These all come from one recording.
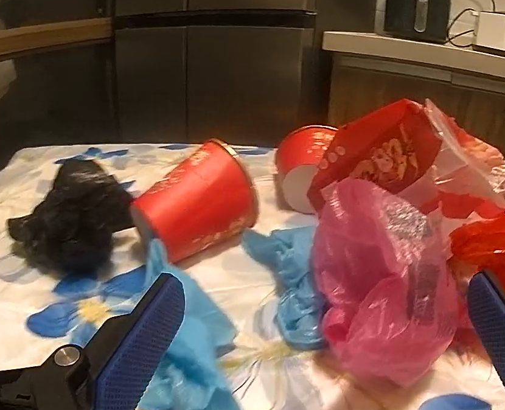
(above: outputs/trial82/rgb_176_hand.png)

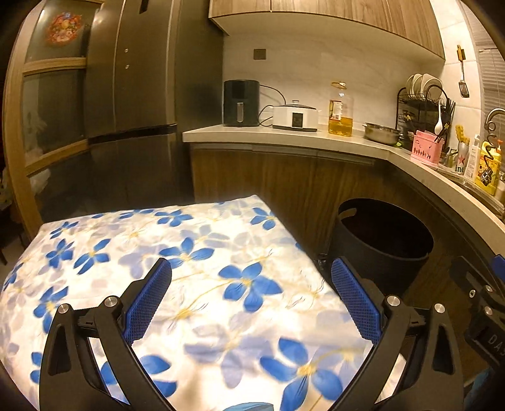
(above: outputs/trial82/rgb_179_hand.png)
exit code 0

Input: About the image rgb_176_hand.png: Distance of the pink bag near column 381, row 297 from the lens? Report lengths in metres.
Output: 0.146
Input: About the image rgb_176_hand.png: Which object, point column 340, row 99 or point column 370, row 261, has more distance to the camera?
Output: point column 340, row 99
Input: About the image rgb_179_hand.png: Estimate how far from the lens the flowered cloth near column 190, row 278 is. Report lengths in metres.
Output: 0.281
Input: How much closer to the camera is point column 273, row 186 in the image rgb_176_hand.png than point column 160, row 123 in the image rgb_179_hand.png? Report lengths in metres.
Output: 0.350
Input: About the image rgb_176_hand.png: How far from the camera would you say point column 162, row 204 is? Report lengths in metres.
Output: 0.258
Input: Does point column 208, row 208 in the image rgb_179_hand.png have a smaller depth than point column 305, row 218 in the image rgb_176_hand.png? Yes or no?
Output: no
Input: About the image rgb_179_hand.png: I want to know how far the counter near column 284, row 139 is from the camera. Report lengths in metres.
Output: 0.797
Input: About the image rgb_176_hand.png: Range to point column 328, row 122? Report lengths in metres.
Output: 1.017
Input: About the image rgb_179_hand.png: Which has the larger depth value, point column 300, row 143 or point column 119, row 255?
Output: point column 300, row 143
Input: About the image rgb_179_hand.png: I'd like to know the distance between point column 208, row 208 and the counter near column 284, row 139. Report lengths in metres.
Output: 0.477
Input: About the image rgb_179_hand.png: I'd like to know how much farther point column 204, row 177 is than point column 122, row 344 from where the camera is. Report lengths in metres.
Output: 0.934
